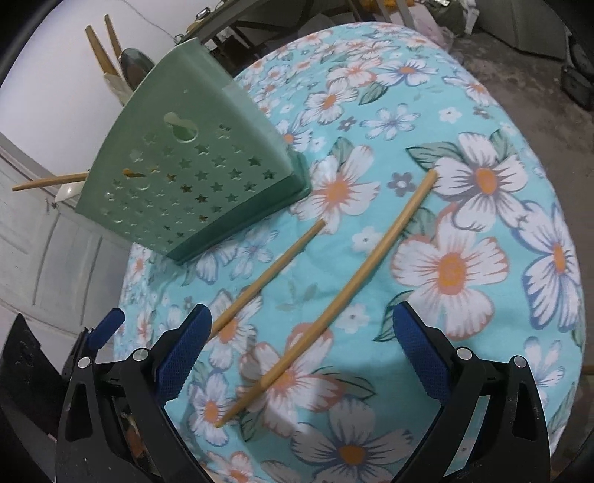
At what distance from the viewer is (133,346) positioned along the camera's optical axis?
0.23 metres

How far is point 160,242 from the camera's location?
0.20 metres

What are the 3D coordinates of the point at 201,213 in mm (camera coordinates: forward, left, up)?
(178, 86, 26)

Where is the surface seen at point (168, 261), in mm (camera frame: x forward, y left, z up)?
(248, 168, -21)

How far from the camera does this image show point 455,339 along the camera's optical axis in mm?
85

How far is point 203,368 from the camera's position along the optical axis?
0.16m

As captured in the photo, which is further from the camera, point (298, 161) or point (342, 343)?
point (298, 161)

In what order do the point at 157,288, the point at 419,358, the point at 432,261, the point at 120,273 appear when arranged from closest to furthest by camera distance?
the point at 419,358 → the point at 432,261 → the point at 157,288 → the point at 120,273

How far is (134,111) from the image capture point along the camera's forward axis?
8.8cm

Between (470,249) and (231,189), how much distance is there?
6.41 inches

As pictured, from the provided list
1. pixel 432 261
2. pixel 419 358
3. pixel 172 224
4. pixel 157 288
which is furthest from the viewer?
pixel 157 288

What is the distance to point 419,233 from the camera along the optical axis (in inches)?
4.55

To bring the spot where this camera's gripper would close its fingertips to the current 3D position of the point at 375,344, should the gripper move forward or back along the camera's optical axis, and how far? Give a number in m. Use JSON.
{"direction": "back", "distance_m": 0.024}

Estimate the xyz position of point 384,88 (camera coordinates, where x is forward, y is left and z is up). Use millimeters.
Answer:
(168, -76, 145)

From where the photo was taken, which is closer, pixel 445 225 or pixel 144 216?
pixel 445 225

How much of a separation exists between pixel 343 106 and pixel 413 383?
0.733ft

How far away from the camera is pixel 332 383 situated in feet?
0.35

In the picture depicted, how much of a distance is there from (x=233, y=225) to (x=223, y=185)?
0.05 metres

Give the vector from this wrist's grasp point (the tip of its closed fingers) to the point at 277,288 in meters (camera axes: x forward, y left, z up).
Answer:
(0.022, 0.019, 0.007)

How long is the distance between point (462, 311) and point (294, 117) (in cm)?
23.5

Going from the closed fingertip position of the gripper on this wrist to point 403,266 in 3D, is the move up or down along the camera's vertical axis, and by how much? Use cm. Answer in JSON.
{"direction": "up", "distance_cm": 2.5}

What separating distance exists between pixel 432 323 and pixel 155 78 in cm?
19.0

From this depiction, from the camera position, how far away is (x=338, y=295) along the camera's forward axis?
0.411 feet

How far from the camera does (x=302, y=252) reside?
15.2cm

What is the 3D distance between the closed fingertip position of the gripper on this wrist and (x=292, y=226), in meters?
0.06

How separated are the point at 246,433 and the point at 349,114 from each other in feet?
0.89

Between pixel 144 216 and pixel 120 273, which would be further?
pixel 120 273
